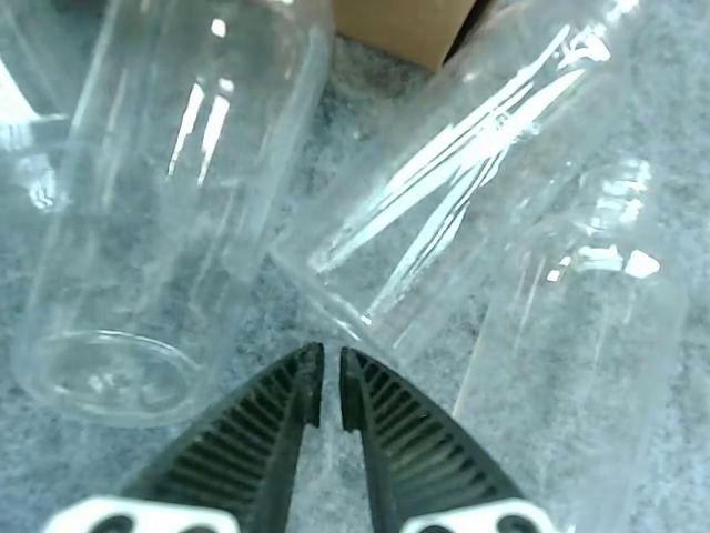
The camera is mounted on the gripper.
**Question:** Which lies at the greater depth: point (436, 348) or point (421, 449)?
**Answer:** point (436, 348)

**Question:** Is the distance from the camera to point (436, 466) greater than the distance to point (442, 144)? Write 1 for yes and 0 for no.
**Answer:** 0

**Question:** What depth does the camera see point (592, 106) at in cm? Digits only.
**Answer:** 14.8

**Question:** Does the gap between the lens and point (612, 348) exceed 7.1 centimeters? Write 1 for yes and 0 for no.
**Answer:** 1

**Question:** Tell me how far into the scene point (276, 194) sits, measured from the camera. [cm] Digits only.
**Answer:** 13.6

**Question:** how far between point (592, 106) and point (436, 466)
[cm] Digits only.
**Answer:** 11.6

